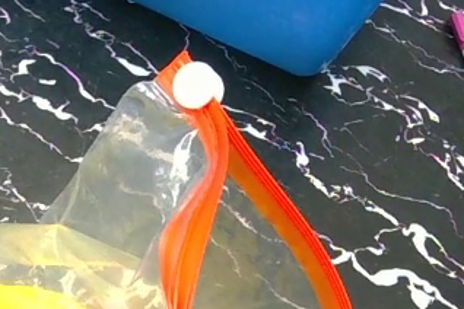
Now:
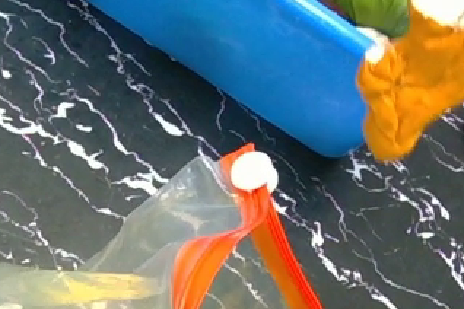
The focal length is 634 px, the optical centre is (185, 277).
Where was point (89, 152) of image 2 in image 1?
[56, 104]
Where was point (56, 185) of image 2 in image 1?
[26, 142]
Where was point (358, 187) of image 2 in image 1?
[338, 102]
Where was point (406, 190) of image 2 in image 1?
[390, 98]
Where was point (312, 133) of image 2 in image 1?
[283, 53]
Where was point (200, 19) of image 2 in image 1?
out of view
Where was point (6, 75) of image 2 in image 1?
out of view
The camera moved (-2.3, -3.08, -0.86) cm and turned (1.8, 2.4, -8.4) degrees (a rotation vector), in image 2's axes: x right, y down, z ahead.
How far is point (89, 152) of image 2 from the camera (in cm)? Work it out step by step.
In image 1: (56, 104)
Lens distortion: small
Corrected for the turn = (56, 104) rotated by (-1.8, -2.4, 8.4) degrees = (55, 105)
Shift in y = 105 - 152 = -47 px
Pixels from centre = 105 - 277 = -172 px
Depth = (focal length × move down - pixels from centre × move ahead) / shift = (634 × (-3.08) - (-172) × (-0.86)) / (-47) = (-1952.72 - 147.92) / (-47) = -2100.64 / (-47) = 44.7 cm
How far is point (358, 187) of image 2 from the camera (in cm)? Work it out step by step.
In image 1: (338, 102)
Lens distortion: small
Corrected for the turn = (338, 102) rotated by (-1.8, -2.4, 8.4) degrees = (331, 147)
Shift in y = 147 - 187 = -40 px
Pixels from centre = 147 - 277 = -130 px
Depth = (focal length × move down - pixels from centre × move ahead) / shift = (634 × (-3.08) - (-130) × (-0.86)) / (-40) = (-1952.72 - 111.8) / (-40) = -2064.52 / (-40) = 51.6 cm
